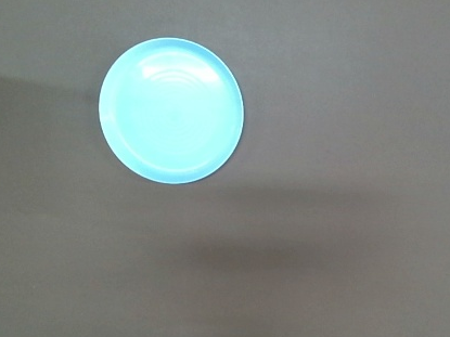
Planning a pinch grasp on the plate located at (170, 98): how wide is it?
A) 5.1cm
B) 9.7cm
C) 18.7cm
C
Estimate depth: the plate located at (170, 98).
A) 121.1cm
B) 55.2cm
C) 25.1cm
B
